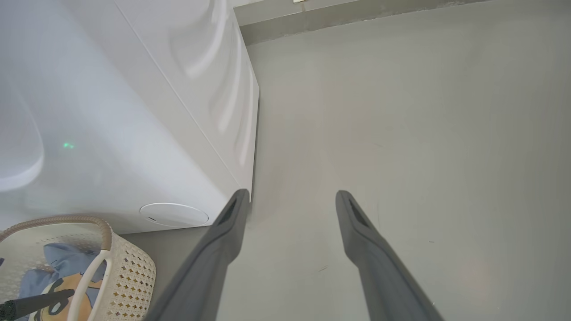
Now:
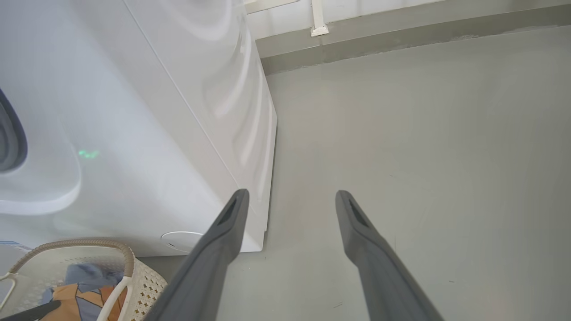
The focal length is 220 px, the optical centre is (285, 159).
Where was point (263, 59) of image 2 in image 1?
[242, 27]
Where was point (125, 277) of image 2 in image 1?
[102, 251]
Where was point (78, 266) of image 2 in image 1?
[55, 247]
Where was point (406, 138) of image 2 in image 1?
[389, 106]
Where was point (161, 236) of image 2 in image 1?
[139, 209]
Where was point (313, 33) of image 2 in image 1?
[295, 0]
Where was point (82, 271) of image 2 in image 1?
[60, 251]
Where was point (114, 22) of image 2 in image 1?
out of view
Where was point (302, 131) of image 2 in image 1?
[285, 102]
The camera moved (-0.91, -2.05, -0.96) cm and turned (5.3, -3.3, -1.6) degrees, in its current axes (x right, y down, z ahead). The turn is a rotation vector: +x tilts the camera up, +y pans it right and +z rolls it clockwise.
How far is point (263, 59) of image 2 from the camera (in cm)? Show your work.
In image 1: (242, 27)
Lens distortion: small
Without the rotation = (242, 27) rotated by (-5.3, 3.3, 1.6) degrees = (260, 53)
Parallax in y = 53 − 59 = -6 px, too small to triangulate
Depth by eye ≈ 84.8 cm
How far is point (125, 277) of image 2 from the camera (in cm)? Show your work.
In image 1: (102, 251)
Lens distortion: too large to triangulate
Depth by eye ≈ 29.2 cm
